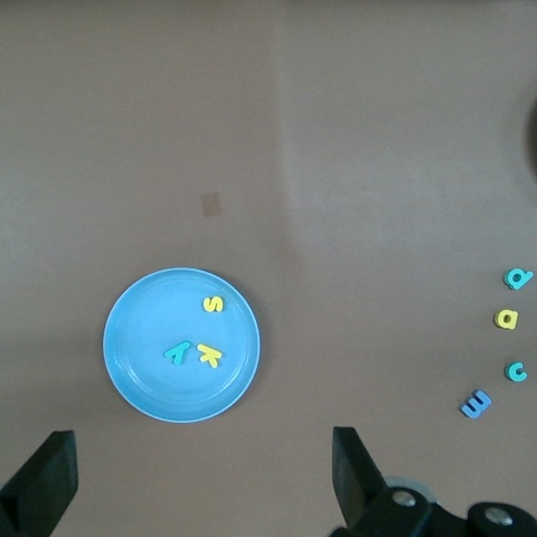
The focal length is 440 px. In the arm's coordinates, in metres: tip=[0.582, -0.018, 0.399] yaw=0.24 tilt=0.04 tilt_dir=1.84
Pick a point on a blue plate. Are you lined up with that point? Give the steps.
Blue plate: pixel (159, 321)
Spot straight below the gripper: (227, 307)
Error right in the picture ≈ -0.088 m
Error up in the picture ≈ -0.016 m
Picture right, in the arm's axes = (cos(yaw), sin(yaw)) = (cos(0.24), sin(0.24)) = (0.971, 0.238)
Picture up, in the arm's axes = (-sin(yaw), cos(yaw)) = (-0.238, 0.971)
Move = error right × picture right + error up × picture up = -0.088 × (0.971, 0.238) + (-0.016) × (-0.238, 0.971) = (-0.082, -0.036) m
Goal = tip + move = (0.582, -0.018) + (-0.082, -0.036) = (0.500, -0.054) m
Distance to move = √((-0.082)² + (-0.036)²) = 0.090 m
Lined up (within 0.02 m)? 0.090 ≥ 0.02, so no
